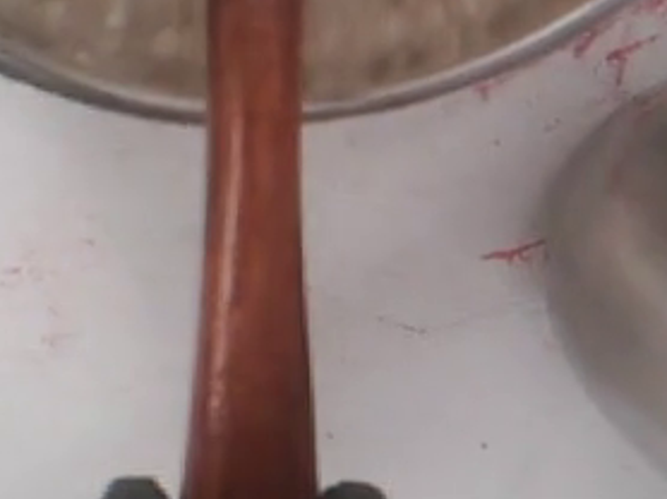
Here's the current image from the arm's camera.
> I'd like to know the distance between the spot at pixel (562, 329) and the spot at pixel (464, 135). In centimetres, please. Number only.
4.3
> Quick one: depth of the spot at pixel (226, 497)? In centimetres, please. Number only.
10.4
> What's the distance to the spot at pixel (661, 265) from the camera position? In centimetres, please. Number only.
18.7
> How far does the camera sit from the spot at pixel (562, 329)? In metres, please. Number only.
0.234
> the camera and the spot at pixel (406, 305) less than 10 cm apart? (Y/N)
N.
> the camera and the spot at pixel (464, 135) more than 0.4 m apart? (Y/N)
N.
